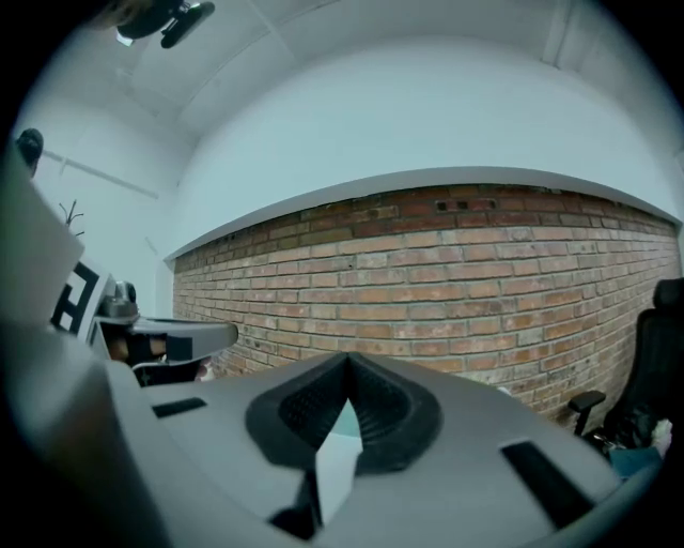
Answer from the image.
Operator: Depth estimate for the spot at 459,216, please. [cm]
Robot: about 47.3 cm
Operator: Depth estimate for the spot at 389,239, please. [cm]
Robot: about 54.4 cm
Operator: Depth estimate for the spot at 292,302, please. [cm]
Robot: about 63.8 cm
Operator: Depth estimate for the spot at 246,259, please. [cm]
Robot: about 77.3 cm
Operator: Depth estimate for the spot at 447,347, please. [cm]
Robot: about 43.5 cm
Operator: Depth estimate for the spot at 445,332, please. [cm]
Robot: about 44.5 cm
